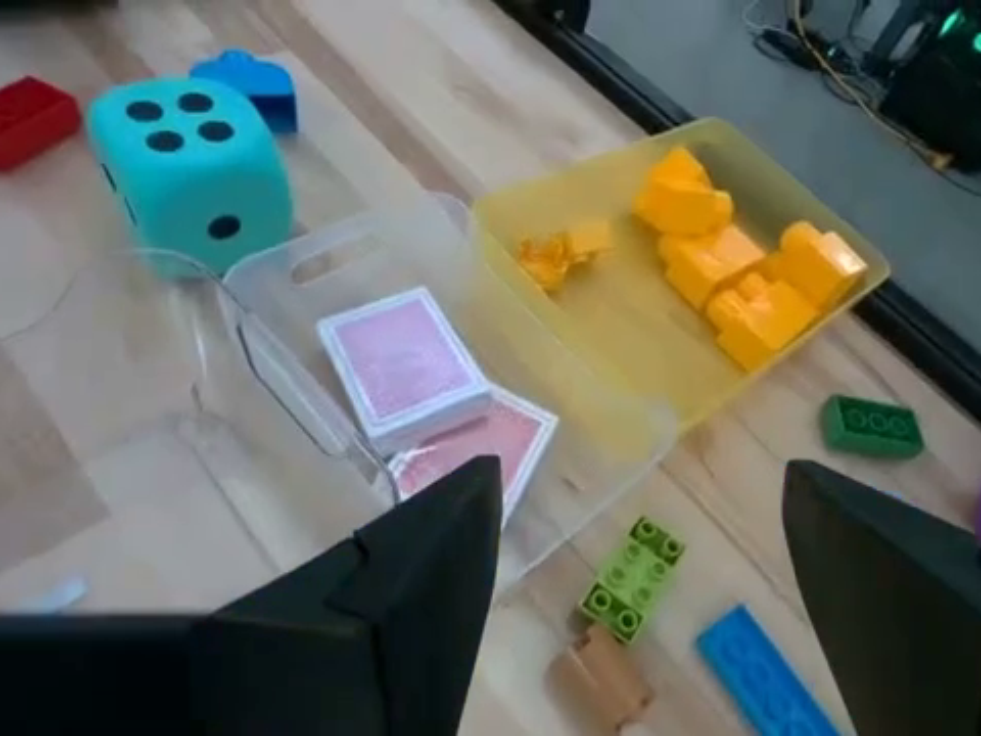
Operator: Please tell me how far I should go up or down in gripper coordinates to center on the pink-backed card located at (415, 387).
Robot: Down by 7.4 centimetres.
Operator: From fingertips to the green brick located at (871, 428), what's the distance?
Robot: 38.3 centimetres.
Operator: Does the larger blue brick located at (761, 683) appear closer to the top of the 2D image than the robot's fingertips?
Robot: No.
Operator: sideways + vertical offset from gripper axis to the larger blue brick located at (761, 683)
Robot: Right by 8.0 centimetres, then down by 21.2 centimetres.
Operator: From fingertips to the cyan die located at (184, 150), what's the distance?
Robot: 34.1 centimetres.
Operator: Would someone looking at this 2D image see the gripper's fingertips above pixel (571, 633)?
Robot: Yes.
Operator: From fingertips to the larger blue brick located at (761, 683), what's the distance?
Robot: 27.9 centimetres.
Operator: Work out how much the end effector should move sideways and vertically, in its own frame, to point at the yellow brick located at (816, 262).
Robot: Right by 15.5 centimetres, then down by 3.9 centimetres.
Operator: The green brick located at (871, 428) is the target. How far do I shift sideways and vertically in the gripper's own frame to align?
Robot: Right by 18.2 centimetres, then down by 13.7 centimetres.
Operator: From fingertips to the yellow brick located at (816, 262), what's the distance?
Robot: 40.8 centimetres.
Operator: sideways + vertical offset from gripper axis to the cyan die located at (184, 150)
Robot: Left by 21.6 centimetres, then up by 4.3 centimetres.
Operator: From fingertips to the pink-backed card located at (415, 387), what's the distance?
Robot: 25.5 centimetres.
